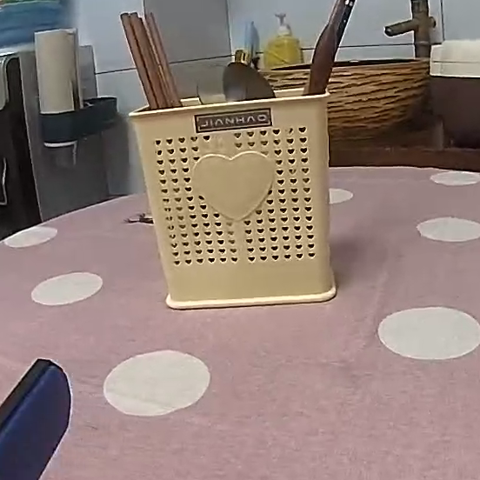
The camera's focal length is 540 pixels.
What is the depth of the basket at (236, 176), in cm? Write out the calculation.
Physical size ~ 13.0 cm
Edges: (150, 206), (328, 196)
Apparent size = sqrt((328 - 150)**2 + (206 - 196)**2) = 178 px
Distance from the camera = focal length * physical size / apparent size = 540 * 13.0 / 178 = 39.4 cm
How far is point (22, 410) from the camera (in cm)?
8.5
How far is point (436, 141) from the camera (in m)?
0.95
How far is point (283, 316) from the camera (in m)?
0.39
